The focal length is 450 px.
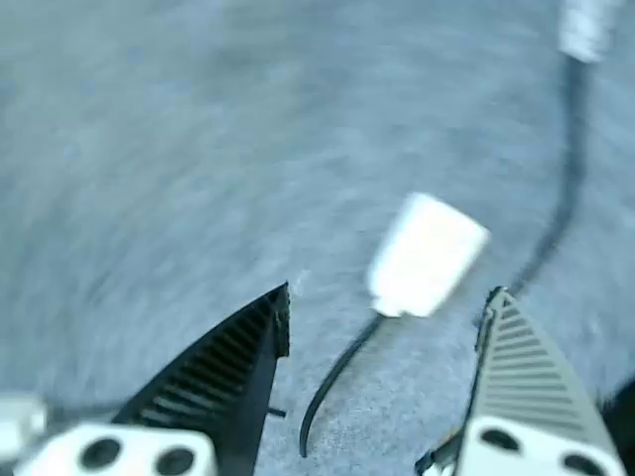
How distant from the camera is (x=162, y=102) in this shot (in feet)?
0.568

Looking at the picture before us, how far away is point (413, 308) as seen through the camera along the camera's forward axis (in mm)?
200

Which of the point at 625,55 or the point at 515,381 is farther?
the point at 625,55

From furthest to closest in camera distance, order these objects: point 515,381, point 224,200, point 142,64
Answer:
point 224,200, point 142,64, point 515,381

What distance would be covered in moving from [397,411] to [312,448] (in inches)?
2.27

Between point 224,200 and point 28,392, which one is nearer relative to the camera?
point 224,200

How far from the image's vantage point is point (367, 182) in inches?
7.52

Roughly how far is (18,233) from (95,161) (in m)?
0.054

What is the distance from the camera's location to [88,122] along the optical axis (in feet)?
0.580

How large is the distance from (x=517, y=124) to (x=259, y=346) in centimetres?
14.0

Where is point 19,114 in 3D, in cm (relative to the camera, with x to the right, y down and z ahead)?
(-11.6, -4.9, 17.5)

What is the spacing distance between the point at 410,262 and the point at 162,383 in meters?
0.127

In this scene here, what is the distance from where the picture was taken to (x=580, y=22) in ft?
0.533

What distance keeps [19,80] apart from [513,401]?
0.194 meters

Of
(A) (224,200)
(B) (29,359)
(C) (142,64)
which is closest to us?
(C) (142,64)

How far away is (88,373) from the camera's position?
241mm

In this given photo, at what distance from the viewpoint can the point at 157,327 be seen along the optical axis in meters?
0.227

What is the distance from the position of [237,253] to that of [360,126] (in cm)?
8.0

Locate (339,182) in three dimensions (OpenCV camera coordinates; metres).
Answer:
(0.010, -0.025, 0.191)

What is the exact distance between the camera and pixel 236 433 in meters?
0.084

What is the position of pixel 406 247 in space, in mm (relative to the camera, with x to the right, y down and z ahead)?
(39, 3, 192)

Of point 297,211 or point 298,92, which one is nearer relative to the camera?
point 298,92

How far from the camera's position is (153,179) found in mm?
189
